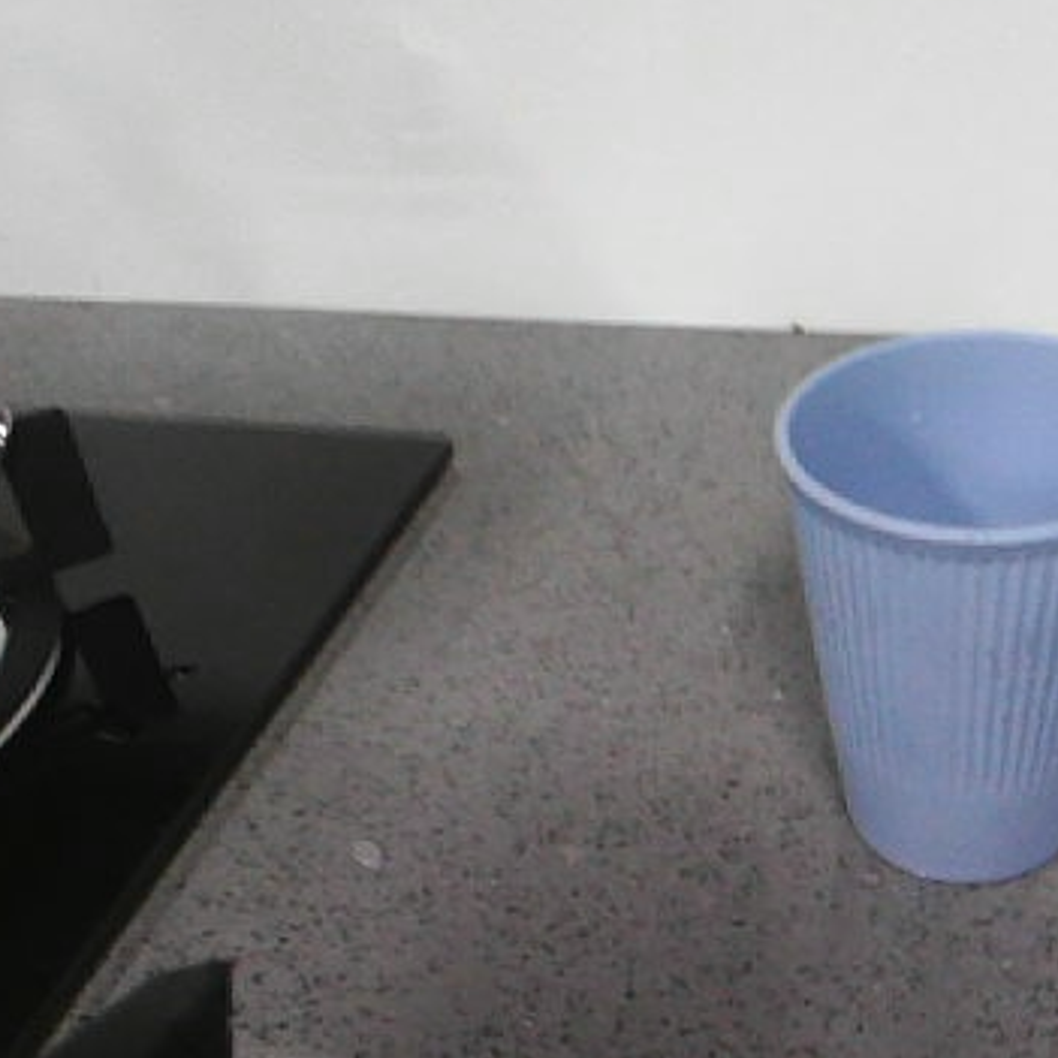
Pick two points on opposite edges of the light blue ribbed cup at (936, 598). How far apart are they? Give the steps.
True size ≈ 11.9 cm
Edges: (865, 840), (1016, 331)
Size in the image = √((1016 - 865)² + (840 - 331)²) = 531 px
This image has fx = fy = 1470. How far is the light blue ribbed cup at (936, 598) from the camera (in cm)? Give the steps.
Distance = focal length · true size / size in the image = 1470 · 11.9 / 531 = 32.9 cm
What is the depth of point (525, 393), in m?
0.54
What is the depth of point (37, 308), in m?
0.61
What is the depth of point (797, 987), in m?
0.32
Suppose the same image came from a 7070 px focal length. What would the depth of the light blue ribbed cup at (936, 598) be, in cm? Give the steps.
Distance = focal length · true size / size in the image = 7070 · 11.9 / 531 = 158.4 cm
